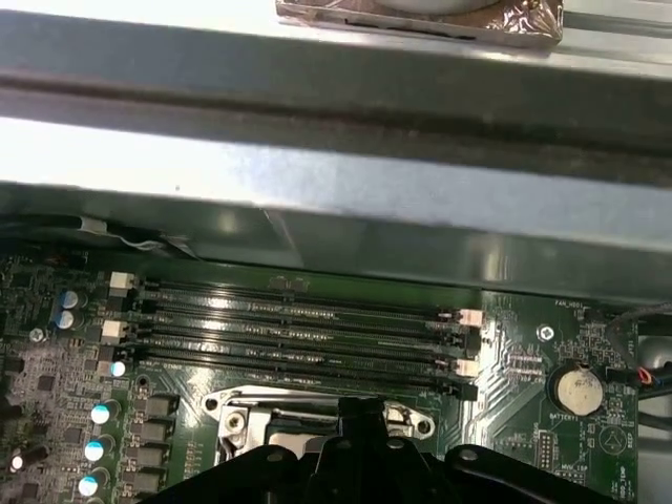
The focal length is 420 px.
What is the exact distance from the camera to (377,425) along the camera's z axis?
0.410ft

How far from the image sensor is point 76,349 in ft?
0.61

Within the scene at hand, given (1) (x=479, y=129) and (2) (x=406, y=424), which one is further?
(2) (x=406, y=424)

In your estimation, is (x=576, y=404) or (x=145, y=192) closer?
(x=145, y=192)

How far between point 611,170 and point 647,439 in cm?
21.8

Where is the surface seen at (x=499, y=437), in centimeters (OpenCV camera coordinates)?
(7.3, 8.0, 18.3)

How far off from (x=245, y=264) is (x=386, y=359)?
0.08 metres

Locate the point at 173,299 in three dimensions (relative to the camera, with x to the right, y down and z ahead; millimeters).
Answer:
(-72, 19, 187)

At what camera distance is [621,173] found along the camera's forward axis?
0.04m

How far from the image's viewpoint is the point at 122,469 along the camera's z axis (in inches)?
7.04

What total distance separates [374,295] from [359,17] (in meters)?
0.15

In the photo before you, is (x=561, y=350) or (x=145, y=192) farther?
(x=561, y=350)

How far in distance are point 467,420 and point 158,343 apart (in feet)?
0.47

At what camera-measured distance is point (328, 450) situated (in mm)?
108

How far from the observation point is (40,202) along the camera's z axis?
125 mm

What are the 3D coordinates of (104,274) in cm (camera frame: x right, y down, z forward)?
(-10.5, 0.8, 19.1)

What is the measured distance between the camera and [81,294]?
185 mm

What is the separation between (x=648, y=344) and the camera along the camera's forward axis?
0.20m

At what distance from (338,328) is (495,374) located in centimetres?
7.3

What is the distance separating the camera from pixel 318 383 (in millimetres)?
184

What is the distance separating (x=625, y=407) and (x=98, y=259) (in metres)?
0.25
